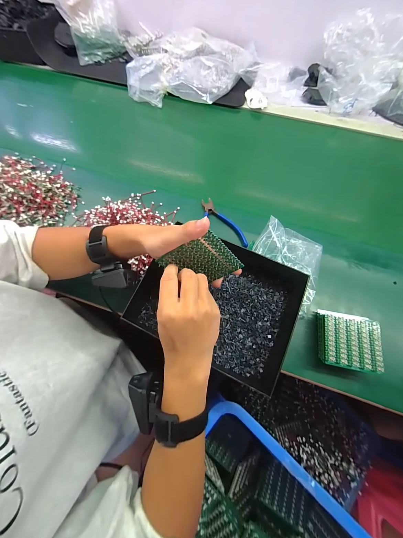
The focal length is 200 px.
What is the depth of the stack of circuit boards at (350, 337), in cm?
33.8
